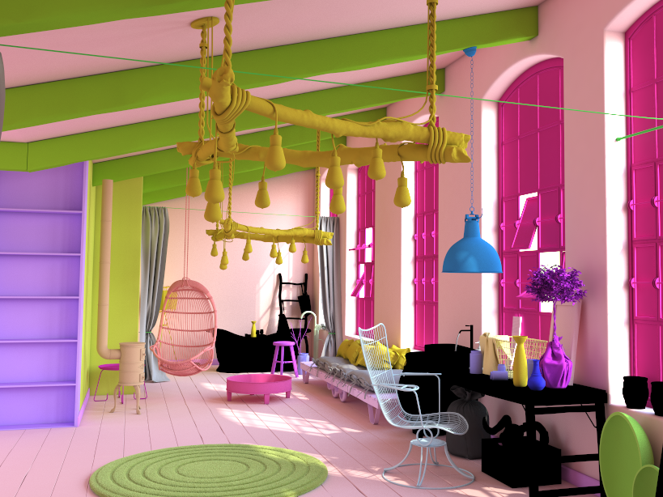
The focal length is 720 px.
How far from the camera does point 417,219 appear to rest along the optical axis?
9657 mm

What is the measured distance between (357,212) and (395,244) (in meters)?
2.48

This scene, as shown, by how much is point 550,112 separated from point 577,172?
1024 mm

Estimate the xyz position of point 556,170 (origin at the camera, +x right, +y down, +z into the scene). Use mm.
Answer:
(2054, -713, 6477)

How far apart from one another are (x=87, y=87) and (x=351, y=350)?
5815 mm

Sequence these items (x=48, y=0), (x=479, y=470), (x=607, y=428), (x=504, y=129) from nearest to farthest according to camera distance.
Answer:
(x=48, y=0) → (x=607, y=428) → (x=479, y=470) → (x=504, y=129)

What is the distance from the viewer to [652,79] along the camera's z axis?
17.3 feet

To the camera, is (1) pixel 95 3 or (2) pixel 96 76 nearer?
(1) pixel 95 3

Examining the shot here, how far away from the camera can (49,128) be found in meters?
6.76

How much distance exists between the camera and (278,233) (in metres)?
9.30

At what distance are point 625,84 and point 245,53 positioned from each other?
3.00 metres

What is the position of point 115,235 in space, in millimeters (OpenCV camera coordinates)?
(-3035, -190, 10189)

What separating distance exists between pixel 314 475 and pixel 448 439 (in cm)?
153

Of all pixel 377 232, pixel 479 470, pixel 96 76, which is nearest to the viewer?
pixel 96 76

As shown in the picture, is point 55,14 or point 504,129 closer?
point 55,14

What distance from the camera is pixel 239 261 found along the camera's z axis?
13.9 m

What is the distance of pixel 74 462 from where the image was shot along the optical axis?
6.39 m

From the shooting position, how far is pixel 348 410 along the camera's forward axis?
898cm

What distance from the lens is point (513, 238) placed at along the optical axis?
7.06m

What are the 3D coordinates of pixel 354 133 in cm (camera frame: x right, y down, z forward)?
(13, -61, 382)

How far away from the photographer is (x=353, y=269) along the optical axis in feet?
39.9

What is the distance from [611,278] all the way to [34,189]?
6.13m
